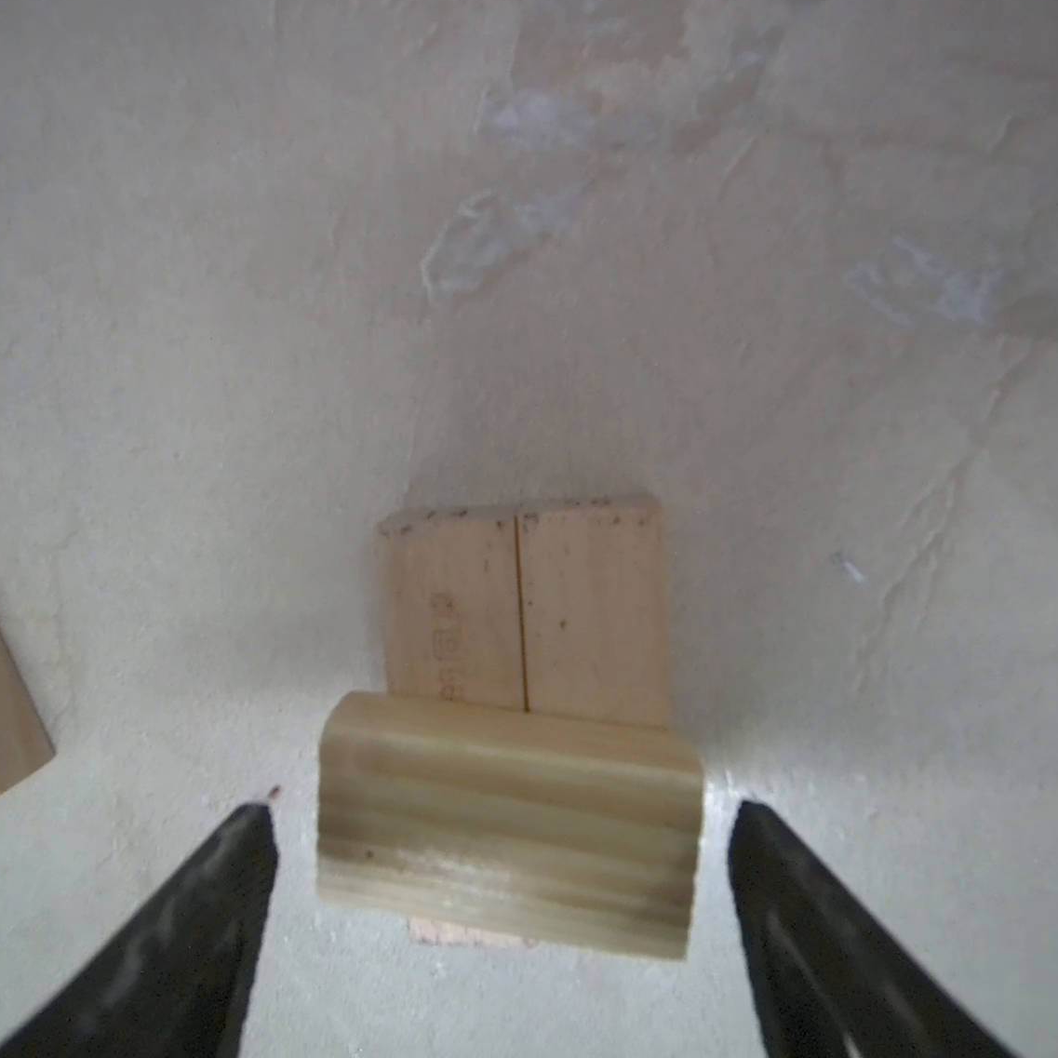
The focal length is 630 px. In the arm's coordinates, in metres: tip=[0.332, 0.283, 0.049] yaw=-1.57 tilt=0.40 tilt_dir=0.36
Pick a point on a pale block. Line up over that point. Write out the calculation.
Pale block: at (506, 826)
Where the gripper would land: (499, 834)
Error right in the picture ≈ 0.001 m
Error up in the picture ≈ 0.001 m
Picture right, in the arm's axes = (cos(yaw), sin(yaw)) = (cos(-1.57), sin(-1.57)) = (0.001, -1.000)
Picture up, in the arm's axes = (-sin(yaw), cos(yaw)) = (1.000, 0.001)
Move = error right × picture right + error up × picture up = 0.001 × (0.001, -1.000) + 0.001 × (1.000, 0.001) = (0.001, -0.001) m
Target = tip + move = (0.332, 0.283) + (0.001, -0.001) = (0.333, 0.282) m
Length of the move = √(0.001² + (-0.001)²) = 0.001 m
Lined up to begin with (within 0.02 m)? 0.001 < 0.02, so yes
